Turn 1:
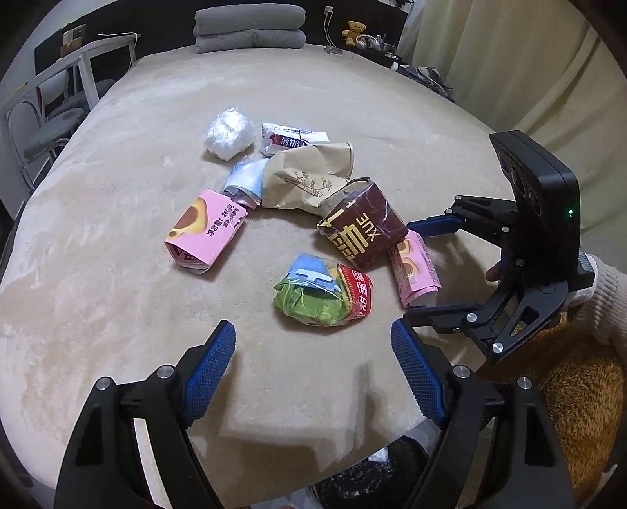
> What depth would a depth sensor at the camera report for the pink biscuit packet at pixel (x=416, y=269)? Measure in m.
0.174
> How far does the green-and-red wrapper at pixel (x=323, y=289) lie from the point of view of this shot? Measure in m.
0.151
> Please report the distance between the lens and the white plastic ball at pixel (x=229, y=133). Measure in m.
0.208
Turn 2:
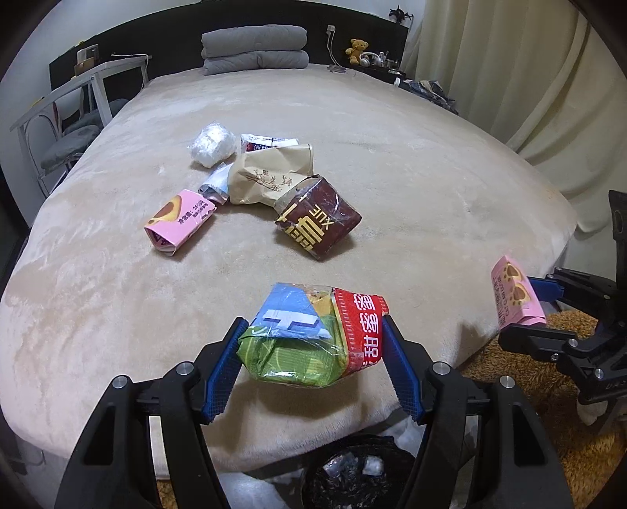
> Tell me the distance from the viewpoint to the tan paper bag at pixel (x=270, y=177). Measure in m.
0.214
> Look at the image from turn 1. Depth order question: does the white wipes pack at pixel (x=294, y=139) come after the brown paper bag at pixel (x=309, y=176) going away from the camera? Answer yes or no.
yes
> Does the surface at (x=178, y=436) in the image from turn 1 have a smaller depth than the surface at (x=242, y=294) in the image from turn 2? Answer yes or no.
yes
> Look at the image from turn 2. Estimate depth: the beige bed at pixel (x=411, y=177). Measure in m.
0.312
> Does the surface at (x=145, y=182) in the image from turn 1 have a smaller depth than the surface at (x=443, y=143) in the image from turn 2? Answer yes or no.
yes
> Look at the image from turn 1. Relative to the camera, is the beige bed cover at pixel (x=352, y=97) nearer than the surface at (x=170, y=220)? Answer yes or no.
no
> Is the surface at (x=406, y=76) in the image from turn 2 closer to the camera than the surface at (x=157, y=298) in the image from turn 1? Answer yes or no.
no
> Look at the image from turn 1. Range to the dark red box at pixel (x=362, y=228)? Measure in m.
0.179
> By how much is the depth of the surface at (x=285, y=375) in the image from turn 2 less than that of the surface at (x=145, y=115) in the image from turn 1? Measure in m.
0.192
